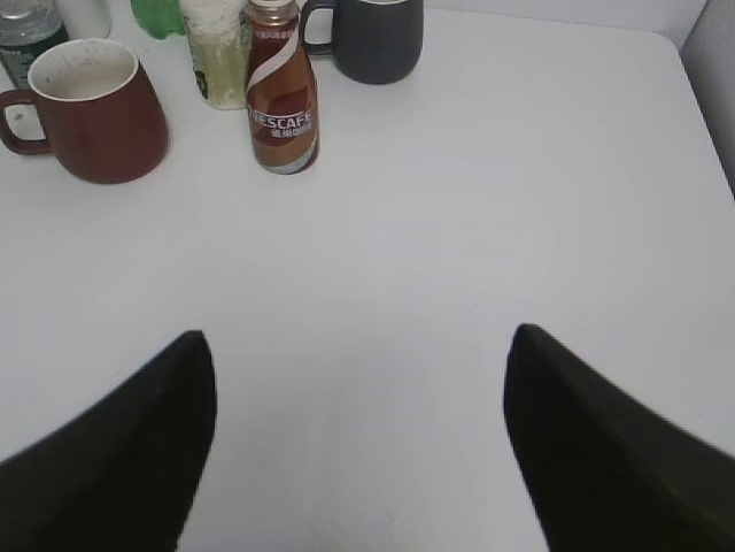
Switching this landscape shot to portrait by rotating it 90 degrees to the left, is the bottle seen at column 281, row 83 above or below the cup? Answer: Above
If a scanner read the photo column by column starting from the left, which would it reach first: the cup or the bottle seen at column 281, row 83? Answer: The cup
